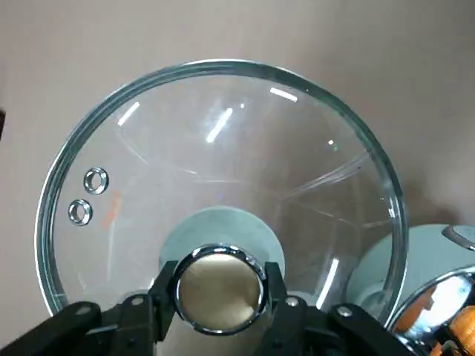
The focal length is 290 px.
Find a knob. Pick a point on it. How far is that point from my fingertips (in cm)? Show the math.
Where the fingertips would meet: pixel (223, 275), depth ~ 15.6 cm
Knob: pixel (219, 288), depth ~ 12.1 cm
Forward = object depth - fingertip depth = 12.1 - 15.6 = -3.5 cm
Right of the fingertips ~ 0.0 cm
Down from the fingertips ~ -0.6 cm
Distance = sqrt(forward**2 + right**2 + down**2) = sqrt((-3.5)**2 + 0.0**2 + (-0.6)**2) = 3.6 cm
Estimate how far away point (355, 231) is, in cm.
41.4
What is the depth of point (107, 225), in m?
0.210
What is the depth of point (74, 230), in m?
0.192
